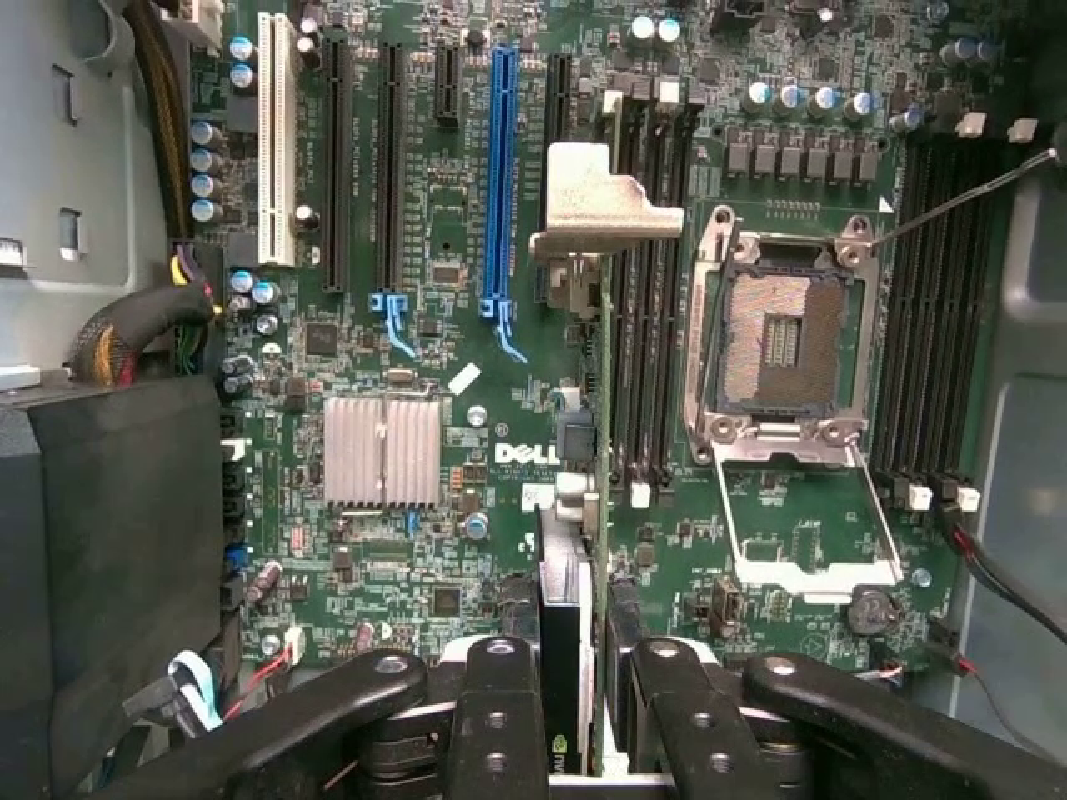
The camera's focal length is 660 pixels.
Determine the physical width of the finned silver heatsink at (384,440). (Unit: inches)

about 1.7 in

